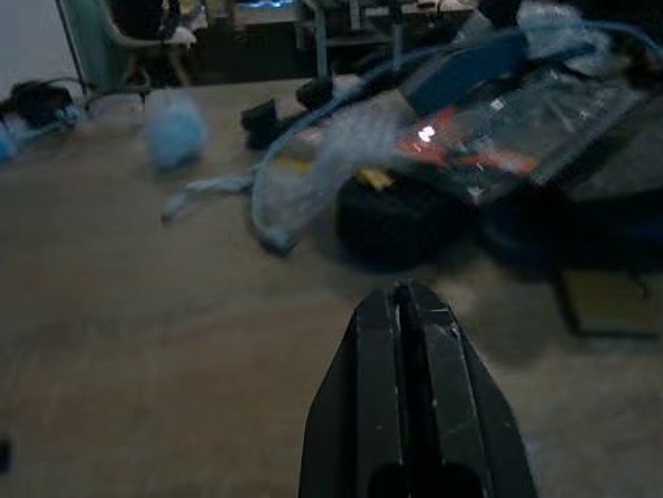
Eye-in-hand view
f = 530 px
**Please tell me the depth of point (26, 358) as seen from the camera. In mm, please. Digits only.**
247

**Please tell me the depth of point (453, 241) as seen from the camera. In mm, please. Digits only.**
308

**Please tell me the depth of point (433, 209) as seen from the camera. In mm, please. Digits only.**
288

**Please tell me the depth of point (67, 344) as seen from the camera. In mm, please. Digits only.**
253

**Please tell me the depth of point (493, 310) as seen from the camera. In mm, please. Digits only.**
257

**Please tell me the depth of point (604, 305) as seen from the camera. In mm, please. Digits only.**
254

